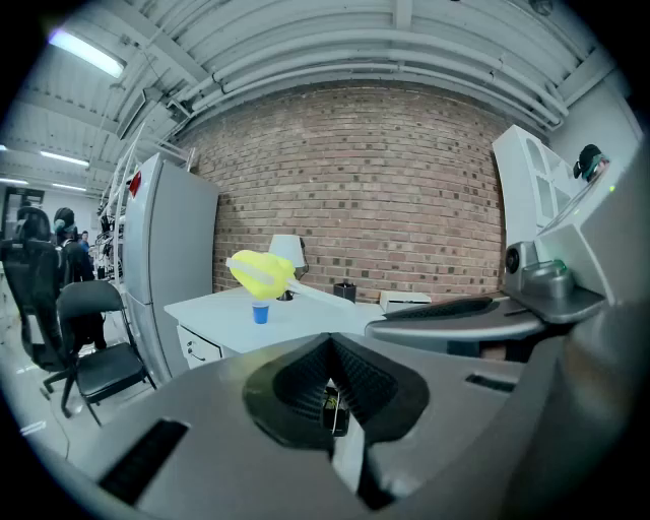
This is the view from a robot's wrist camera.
nearer the camera, the cup at pixel (x=262, y=312) or pixel (x=445, y=270): cup at pixel (x=262, y=312)
pixel (x=389, y=133) depth value (mm): 826
pixel (x=323, y=378) z-depth (mm): 92
pixel (x=239, y=328) vs pixel (x=351, y=203) nearer: pixel (x=239, y=328)
